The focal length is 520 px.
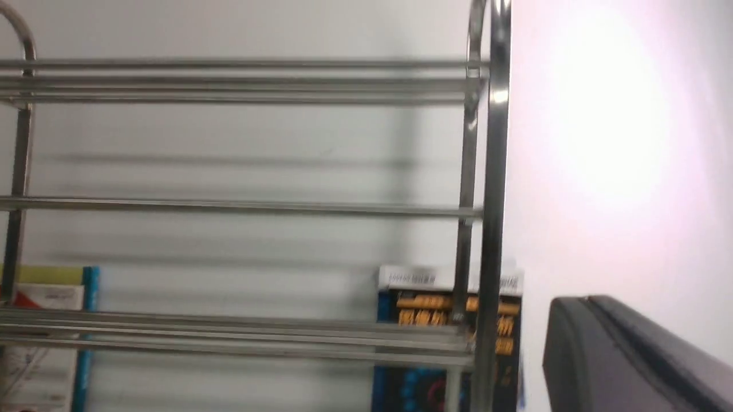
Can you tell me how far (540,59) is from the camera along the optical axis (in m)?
0.896

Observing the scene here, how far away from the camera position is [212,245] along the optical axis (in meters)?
0.871

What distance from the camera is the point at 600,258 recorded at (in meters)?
0.868

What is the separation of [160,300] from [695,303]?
88.4 cm

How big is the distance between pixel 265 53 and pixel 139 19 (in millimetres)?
231

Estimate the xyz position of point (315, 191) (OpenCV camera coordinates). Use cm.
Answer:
(-8.8, -3.1, 88.6)

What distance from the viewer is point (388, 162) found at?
2.909 ft

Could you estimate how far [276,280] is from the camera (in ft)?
2.836

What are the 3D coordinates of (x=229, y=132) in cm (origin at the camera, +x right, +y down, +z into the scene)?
(-23.7, -13.5, 89.8)

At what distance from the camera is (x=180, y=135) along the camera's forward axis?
90.0 cm

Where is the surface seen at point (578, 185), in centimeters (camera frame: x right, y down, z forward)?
(35.8, -4.3, 87.9)

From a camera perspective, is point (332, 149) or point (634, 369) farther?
point (332, 149)

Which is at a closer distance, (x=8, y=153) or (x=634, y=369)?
(x=634, y=369)

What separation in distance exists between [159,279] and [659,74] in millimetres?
914

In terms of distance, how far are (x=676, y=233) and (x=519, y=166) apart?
0.280 m

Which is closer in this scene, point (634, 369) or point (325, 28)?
point (634, 369)

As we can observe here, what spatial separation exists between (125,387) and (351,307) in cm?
40.7

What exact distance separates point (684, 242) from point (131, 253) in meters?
0.921

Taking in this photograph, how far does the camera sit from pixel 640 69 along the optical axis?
89.1 cm

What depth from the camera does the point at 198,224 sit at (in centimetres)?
87.5

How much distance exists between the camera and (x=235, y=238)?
2.859ft
